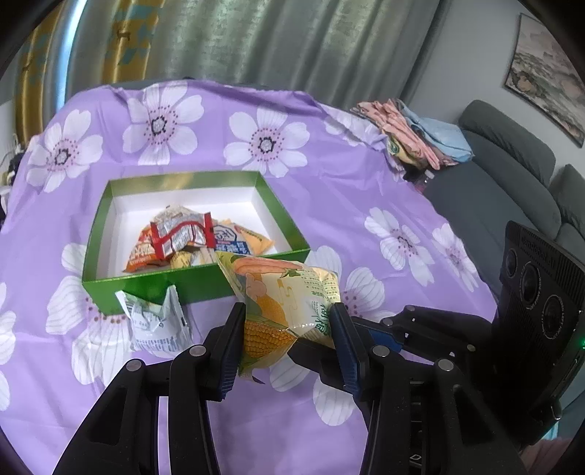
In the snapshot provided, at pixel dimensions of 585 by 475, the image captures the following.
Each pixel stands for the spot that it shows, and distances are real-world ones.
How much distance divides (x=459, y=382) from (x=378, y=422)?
0.04m

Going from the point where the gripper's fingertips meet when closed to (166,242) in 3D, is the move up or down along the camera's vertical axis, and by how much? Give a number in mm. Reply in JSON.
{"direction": "up", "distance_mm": 44}

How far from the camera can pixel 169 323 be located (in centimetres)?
18.4

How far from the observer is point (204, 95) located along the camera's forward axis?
44.3 cm

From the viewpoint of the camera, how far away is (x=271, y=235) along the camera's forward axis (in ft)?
1.21

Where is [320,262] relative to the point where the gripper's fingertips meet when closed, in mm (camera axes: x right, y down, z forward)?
(48, -14, 232)

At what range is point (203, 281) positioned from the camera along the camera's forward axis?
0.23 meters

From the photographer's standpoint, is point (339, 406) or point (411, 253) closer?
point (339, 406)

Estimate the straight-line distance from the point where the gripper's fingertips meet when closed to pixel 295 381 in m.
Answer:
0.14

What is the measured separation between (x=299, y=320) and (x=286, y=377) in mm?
159

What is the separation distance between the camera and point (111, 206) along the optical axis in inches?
10.66

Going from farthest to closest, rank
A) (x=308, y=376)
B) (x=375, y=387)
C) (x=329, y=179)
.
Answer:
(x=329, y=179), (x=308, y=376), (x=375, y=387)

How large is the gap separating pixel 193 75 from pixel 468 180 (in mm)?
1177

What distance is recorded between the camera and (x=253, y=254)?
0.906 feet

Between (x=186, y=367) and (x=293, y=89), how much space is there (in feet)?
3.77

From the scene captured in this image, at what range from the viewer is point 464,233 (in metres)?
0.62

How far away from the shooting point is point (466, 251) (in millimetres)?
617

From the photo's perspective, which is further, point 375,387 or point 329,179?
point 329,179

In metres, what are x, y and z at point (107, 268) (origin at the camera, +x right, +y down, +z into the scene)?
(-0.246, 0.026, 0.230)

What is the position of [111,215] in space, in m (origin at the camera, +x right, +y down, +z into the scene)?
(-0.281, -0.053, 0.269)

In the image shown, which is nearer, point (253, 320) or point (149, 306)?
point (253, 320)

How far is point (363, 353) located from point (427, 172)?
86.3 cm

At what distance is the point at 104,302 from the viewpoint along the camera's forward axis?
7.01 inches

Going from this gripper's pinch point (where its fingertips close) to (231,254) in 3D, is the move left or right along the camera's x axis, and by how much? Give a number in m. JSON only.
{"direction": "left", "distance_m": 0.033}

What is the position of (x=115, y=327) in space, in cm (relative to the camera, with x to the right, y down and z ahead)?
(-20.2, 9.0, 19.1)

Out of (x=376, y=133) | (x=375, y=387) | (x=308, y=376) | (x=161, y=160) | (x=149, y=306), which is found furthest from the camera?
(x=376, y=133)

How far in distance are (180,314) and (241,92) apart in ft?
1.73
